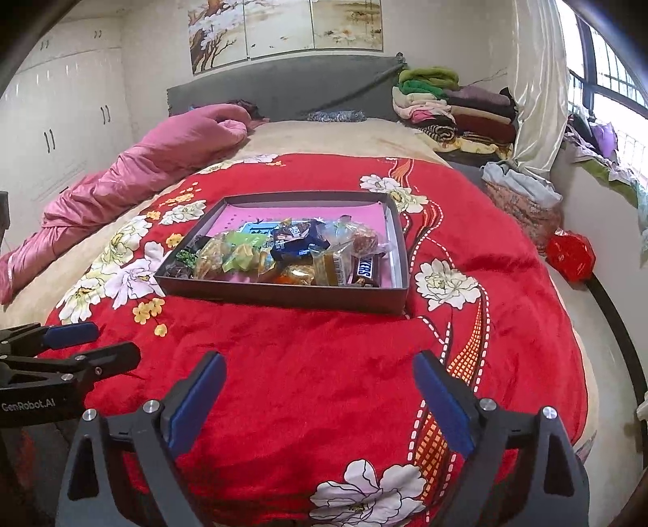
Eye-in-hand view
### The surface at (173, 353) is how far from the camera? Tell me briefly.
It's about 0.223 metres away.

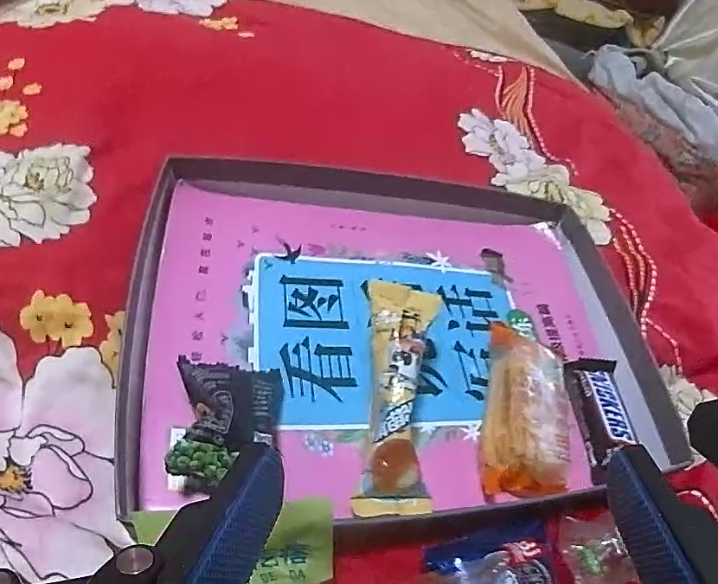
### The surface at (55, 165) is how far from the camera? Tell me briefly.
It's about 0.306 metres away.

